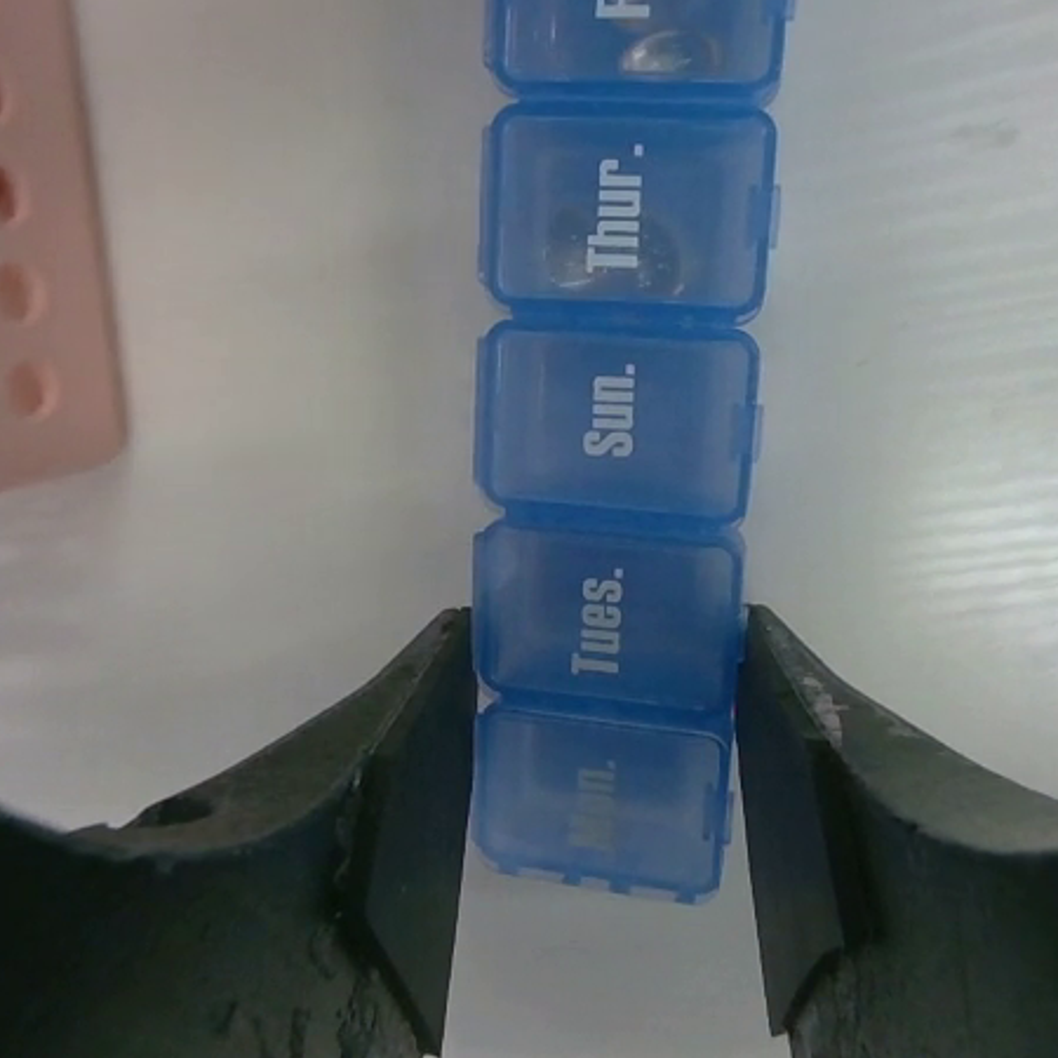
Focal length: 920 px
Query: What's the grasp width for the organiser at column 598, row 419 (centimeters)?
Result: roughly 2.3 centimeters
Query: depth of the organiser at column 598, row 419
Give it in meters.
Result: roughly 0.120 meters
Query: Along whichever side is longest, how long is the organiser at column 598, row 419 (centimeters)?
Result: roughly 3.7 centimeters
